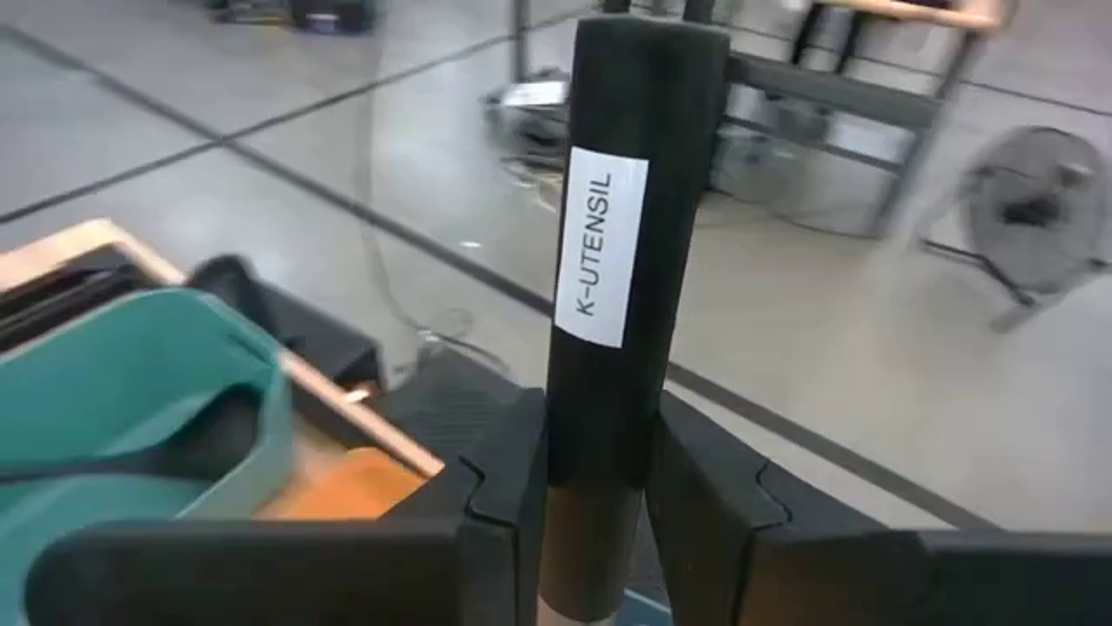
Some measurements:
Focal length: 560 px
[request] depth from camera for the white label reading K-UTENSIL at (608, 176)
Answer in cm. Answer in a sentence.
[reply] The white label reading K-UTENSIL at (608, 176) sits 7.7 centimetres from the camera.
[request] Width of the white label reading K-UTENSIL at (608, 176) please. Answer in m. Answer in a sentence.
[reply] The width across the white label reading K-UTENSIL at (608, 176) works out to 0.011 metres.
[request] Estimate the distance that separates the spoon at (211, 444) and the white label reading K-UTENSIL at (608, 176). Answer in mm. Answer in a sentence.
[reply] distance from the spoon at (211, 444) to the white label reading K-UTENSIL at (608, 176) is roughly 500 millimetres
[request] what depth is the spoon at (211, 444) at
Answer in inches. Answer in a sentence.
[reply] In camera coordinates, the spoon at (211, 444) has a depth of 18.3 inches.
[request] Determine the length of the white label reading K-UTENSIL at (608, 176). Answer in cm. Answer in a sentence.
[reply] Lengthwise, the white label reading K-UTENSIL at (608, 176) comes in at around 2.7 centimetres.
